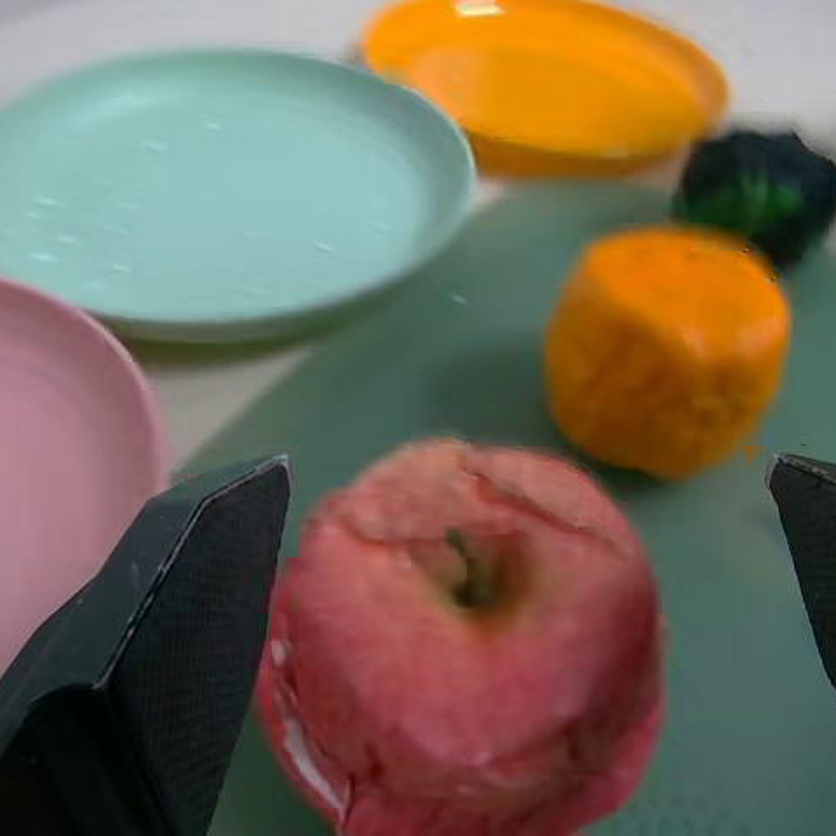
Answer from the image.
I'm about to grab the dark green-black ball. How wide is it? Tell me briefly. I'd put it at 5.9 centimeters.
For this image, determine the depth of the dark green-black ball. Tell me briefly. Its depth is about 24.4 centimeters.
